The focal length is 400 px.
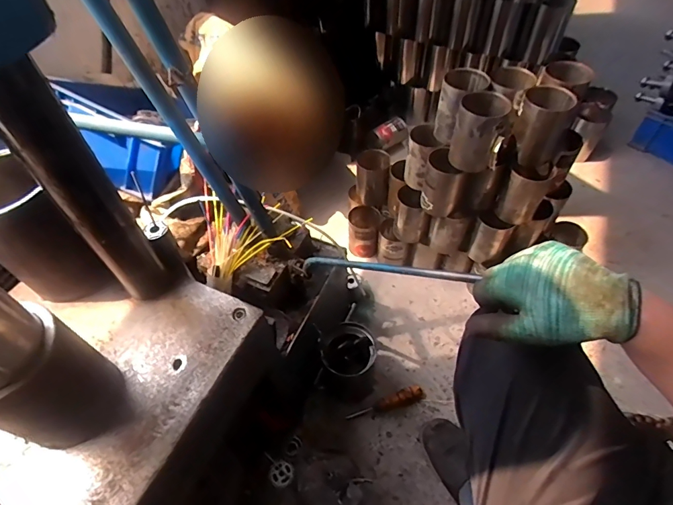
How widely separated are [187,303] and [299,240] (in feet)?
0.847

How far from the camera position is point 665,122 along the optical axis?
4.178ft

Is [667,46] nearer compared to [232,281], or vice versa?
[232,281]

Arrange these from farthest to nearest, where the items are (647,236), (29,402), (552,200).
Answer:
(647,236) → (552,200) → (29,402)

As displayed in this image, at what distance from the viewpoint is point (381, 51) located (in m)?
1.463

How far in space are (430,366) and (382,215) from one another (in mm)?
433

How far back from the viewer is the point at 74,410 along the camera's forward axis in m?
0.445

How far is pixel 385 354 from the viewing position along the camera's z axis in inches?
39.09

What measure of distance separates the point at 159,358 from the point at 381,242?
2.252ft

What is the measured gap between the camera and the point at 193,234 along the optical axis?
77.2 cm

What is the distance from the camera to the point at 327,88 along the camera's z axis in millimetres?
1354

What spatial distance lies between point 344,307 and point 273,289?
1.238 feet

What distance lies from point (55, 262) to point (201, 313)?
0.203m

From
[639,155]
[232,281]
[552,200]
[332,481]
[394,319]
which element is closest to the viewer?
[232,281]

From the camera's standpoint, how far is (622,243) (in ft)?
3.857

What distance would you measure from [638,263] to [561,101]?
2.109 ft

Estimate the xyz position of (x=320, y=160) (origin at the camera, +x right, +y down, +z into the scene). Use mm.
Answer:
(-58, -335, 1456)

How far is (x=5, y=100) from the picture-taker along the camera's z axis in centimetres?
35.6

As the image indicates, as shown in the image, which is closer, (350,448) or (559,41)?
(350,448)

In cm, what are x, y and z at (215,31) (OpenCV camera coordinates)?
(-32.0, -58.6, 105.8)

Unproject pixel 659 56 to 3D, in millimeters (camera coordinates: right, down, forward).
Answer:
(1068, -648, 1318)

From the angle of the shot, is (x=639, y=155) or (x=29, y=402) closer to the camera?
(x=29, y=402)

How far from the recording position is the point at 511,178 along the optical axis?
830 mm
